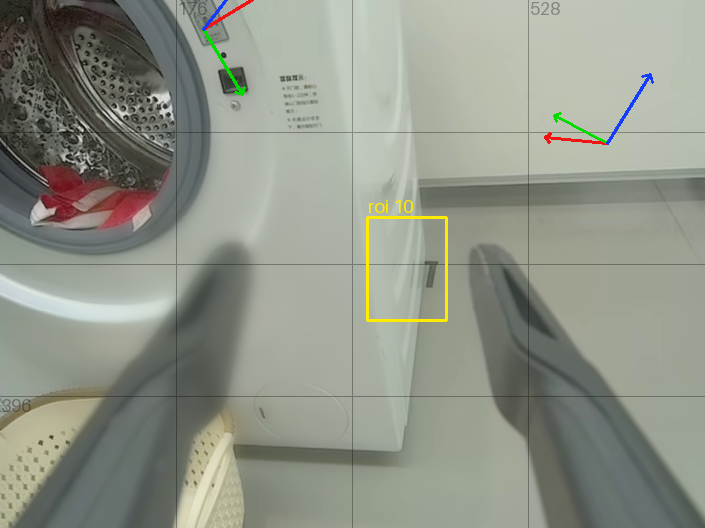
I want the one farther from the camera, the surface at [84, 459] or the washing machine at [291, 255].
The washing machine at [291, 255]
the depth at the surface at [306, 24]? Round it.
40 cm
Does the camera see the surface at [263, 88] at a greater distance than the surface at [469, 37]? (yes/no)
No
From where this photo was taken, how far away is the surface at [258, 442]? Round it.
67 cm
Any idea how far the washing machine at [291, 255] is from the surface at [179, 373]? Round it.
44 cm
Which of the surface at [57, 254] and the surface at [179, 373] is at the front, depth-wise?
The surface at [179, 373]
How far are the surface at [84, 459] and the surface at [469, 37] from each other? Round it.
99 cm
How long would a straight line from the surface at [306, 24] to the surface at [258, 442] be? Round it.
48 cm
